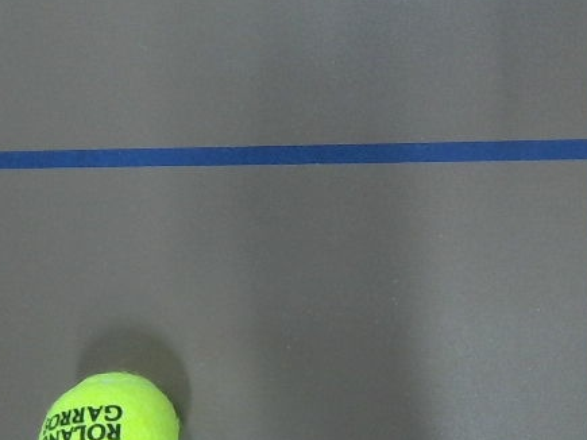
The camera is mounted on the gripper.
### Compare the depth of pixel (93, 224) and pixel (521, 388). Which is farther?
pixel (93, 224)

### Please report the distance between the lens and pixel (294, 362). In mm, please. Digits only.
344

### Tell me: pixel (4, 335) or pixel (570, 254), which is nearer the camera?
pixel (570, 254)

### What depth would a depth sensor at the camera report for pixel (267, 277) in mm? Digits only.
344

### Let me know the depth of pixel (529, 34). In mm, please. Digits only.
305

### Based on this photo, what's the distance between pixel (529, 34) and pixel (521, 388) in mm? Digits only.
182

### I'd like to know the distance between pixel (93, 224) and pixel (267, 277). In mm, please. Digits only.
106

